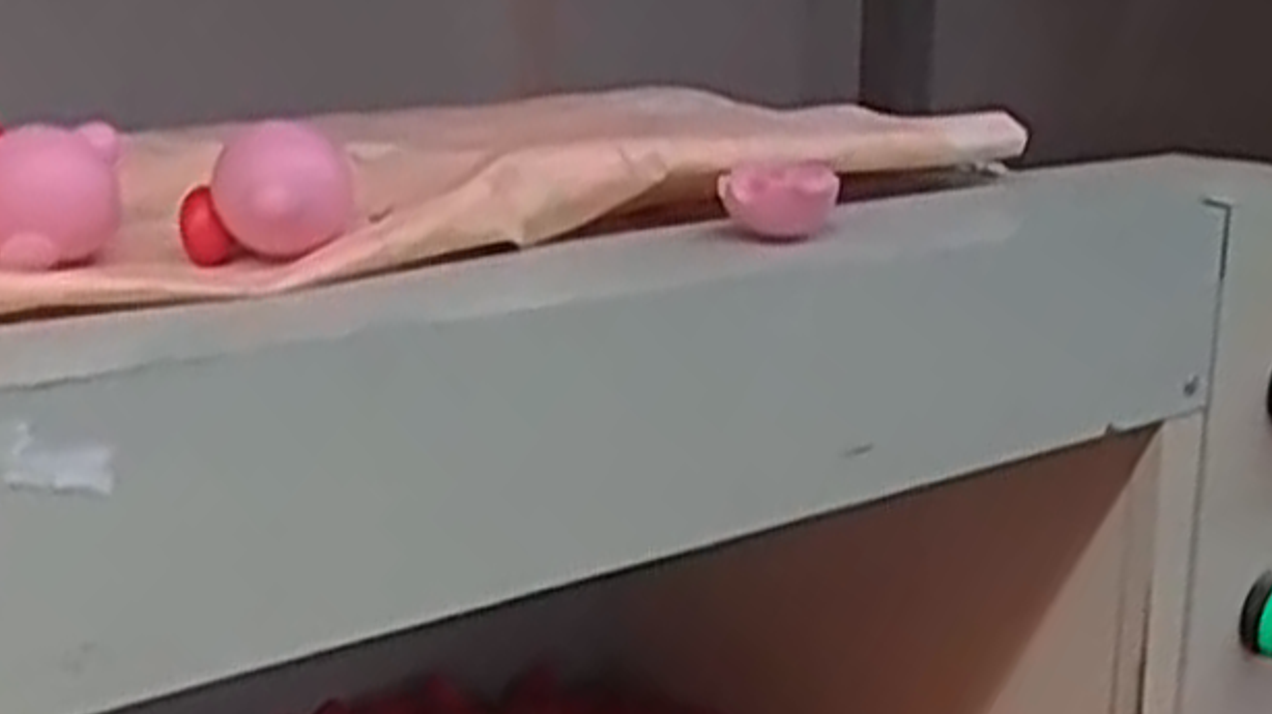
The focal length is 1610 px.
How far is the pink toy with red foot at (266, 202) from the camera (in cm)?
33.9
